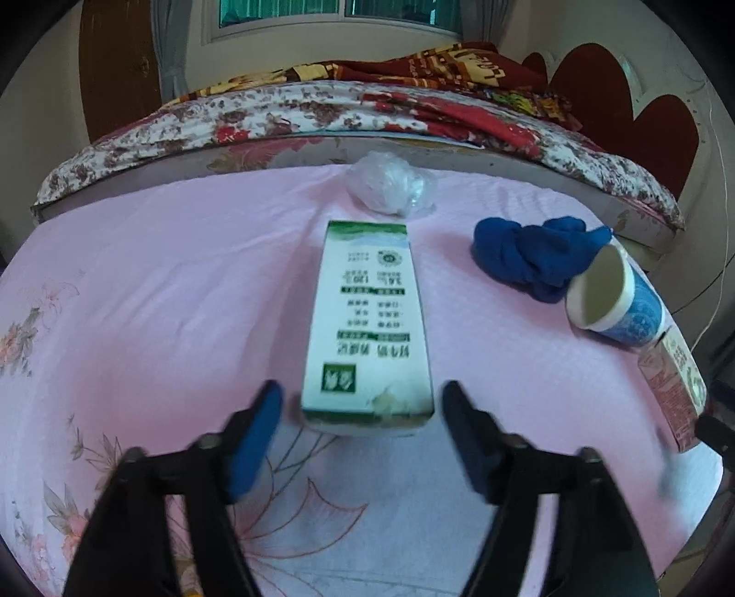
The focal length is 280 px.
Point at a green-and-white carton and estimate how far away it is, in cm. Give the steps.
Location: (367, 321)
Edges: (310, 324), (425, 332)
Size in the image = √((425 - 310)² + (332 - 324)²) = 115 px
Physical size ≈ 5.2 cm
Distance from the camera = focal length × physical size / size in the image = 280 × 5.2 / 115 = 12.7 cm
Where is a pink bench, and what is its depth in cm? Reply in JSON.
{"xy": [137, 275], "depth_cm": 19.3}
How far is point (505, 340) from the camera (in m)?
0.171
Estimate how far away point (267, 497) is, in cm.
10.5
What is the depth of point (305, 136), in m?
0.349
